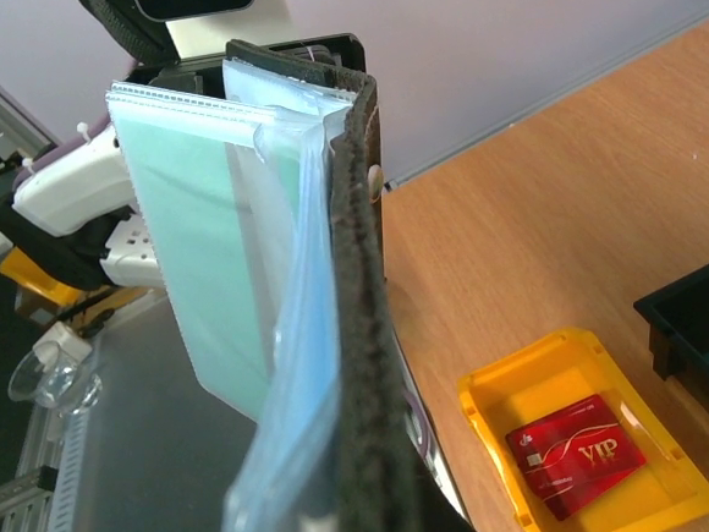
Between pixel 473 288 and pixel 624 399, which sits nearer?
pixel 624 399

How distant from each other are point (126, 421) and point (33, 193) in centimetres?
38.2

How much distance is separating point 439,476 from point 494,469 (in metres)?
0.051

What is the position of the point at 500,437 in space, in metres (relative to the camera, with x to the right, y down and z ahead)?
(0.134, 0.158, 0.445)

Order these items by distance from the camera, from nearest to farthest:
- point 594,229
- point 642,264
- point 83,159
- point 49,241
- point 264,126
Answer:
point 264,126 < point 83,159 < point 49,241 < point 642,264 < point 594,229

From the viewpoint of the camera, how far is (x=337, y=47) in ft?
0.657

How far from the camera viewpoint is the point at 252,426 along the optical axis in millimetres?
572

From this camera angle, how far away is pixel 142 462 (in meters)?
0.605

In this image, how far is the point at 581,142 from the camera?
62.5 cm

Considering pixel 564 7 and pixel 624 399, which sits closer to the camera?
pixel 624 399

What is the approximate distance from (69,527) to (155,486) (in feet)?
0.429

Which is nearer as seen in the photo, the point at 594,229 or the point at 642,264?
the point at 642,264

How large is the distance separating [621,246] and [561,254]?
6.0 cm

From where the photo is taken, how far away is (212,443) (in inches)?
22.83

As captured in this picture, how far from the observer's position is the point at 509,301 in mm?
532

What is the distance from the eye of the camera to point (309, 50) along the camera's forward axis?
18.2 centimetres

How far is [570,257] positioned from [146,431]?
0.574 metres

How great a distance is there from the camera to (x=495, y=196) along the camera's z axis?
63.1 cm

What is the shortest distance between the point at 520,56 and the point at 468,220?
28.5 cm

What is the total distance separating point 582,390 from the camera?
1.446 ft

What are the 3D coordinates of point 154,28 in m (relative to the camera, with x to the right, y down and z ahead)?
(-0.099, -0.118, 0.234)

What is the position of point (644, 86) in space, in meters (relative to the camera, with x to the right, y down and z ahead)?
(0.386, -0.239, 0.637)

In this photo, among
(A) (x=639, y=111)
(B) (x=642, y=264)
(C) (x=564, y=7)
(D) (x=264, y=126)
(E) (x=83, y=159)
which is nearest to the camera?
(D) (x=264, y=126)
